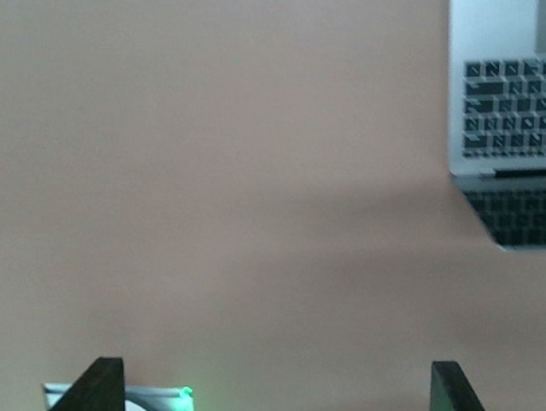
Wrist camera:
Operator: From where the camera sits, does the spot at pixel (203,208) lie nearer than the spot at pixel (12,395)?
Robot: Yep
Operator: What's the distance to the spot at pixel (498,395) from the camera position?
Robot: 0.622 m
Operator: Estimate how far from the lens the spot at pixel (128,102) is.
Robot: 0.575 m
Operator: Could you estimate how far the spot at pixel (310,31) is from the camera?
Robot: 0.524 m
Operator: Is the spot at pixel (436,257) less than 0.9 m out from the lens?
Robot: Yep
Operator: Between the spot at pixel (12,395) and the spot at pixel (69,104), how far is it?
Robot: 0.403 m
Operator: Let me know whether the spot at pixel (69,104) is farther from the camera than 0.26 m.
Robot: Yep
